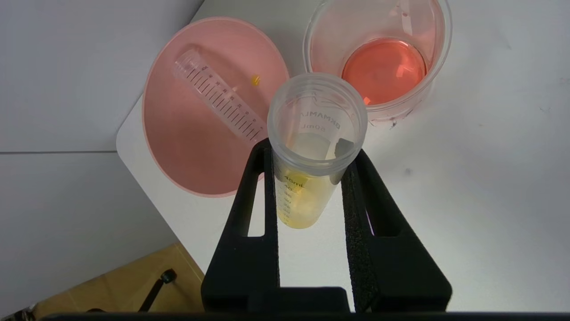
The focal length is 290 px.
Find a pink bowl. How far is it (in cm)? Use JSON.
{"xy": [178, 147], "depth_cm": 28.5}
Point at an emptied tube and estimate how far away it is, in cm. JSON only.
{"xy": [220, 100], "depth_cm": 26.3}
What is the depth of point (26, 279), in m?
0.49
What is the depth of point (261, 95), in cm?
29.6
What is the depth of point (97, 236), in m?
0.56
